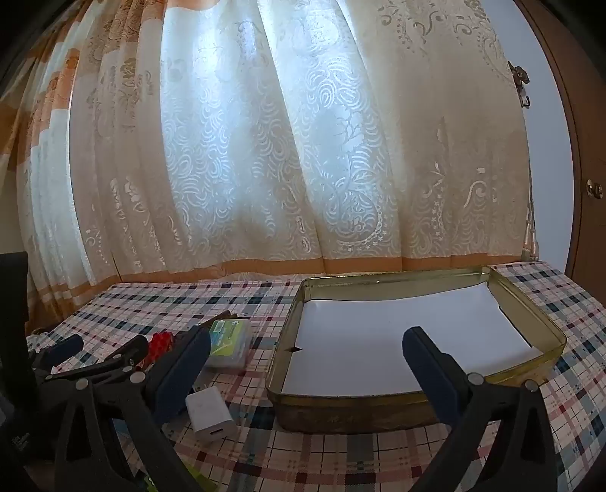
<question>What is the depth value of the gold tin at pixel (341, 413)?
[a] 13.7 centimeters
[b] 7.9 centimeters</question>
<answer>[a]</answer>
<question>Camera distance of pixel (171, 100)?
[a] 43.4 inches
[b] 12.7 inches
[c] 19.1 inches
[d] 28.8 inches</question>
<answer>[b]</answer>
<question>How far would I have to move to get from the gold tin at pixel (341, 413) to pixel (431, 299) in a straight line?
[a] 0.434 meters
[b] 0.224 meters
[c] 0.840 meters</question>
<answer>[b]</answer>
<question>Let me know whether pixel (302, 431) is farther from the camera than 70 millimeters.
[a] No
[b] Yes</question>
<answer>[b]</answer>
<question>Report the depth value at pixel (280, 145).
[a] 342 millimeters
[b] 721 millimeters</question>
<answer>[a]</answer>
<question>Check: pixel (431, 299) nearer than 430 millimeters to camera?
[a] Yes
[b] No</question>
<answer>[a]</answer>
